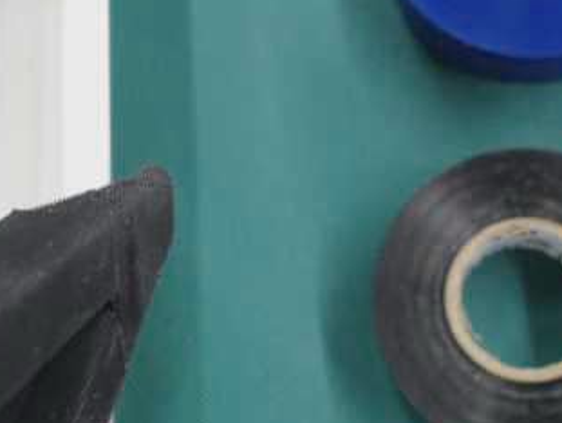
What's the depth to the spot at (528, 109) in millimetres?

289mm

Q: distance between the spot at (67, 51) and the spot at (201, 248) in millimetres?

60mm

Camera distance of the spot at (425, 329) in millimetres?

259mm

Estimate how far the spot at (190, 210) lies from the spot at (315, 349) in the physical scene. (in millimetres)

47mm

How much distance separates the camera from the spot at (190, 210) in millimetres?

290mm

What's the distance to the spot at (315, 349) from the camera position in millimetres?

278mm

